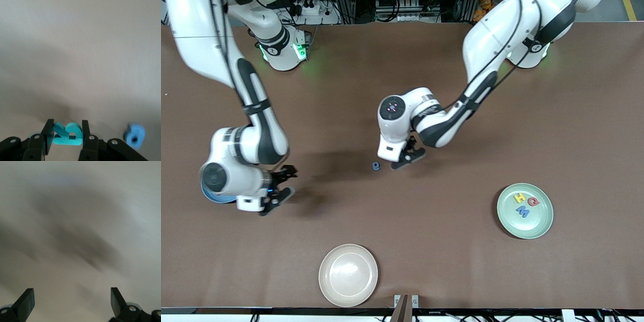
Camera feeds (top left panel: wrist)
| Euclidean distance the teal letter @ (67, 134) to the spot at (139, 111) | 115 millimetres |
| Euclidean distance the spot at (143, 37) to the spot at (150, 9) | 37 millimetres |
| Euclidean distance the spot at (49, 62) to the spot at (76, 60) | 40 millimetres |
